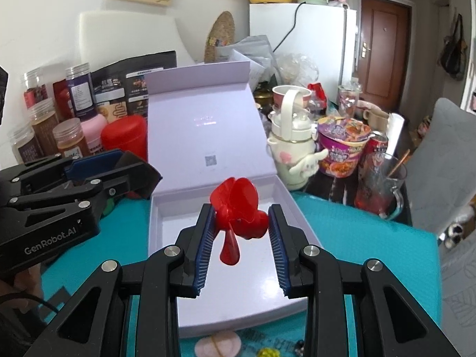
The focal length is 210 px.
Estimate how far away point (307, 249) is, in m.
0.075
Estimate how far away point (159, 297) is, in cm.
5.0
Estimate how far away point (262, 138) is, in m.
0.398
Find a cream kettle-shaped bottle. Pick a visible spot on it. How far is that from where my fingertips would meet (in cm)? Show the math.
Where the fingertips would meet: at (243, 212), depth ≈ 12.9 cm
Cream kettle-shaped bottle: at (291, 143), depth ≈ 36.7 cm
Ahead = object depth − fingertip depth = 36.7 − 12.9 = 23.8 cm
Right of the fingertips ≈ 8.6 cm
Down from the fingertips ≈ -5.5 cm
Distance = √(ahead² + right² + down²) = √(23.8² + 8.6² + (-5.5)²) = 25.9 cm
